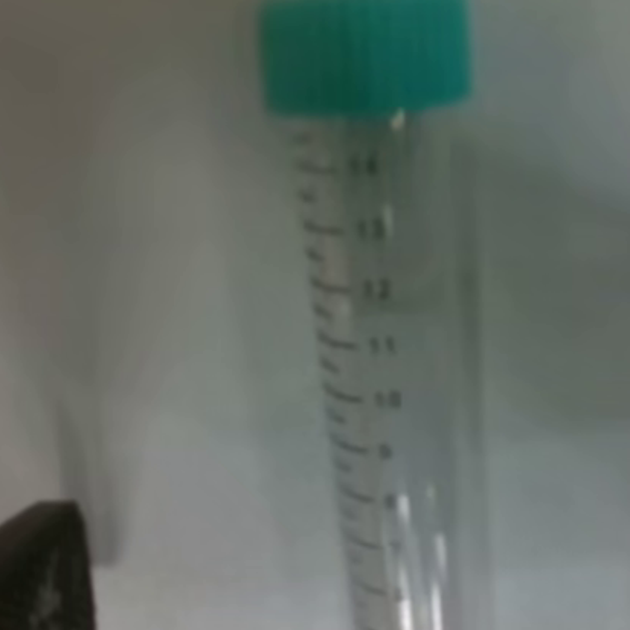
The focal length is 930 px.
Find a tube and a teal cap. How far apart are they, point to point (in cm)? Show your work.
Tube: pixel (394, 388), depth: about 11.2 cm
Teal cap: pixel (365, 51), depth: about 9.0 cm
Offset across the image: about 3.4 cm
Depth offset = 11.2 - 9.0 = 2.2 cm
Straight-line distance = sqrt(offset across the image^2 + depth offset^2) = sqrt(3.4^2 + 2.2^2) = 4.0 cm
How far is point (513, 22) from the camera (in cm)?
10.0
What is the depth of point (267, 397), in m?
0.115
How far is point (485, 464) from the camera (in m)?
0.116
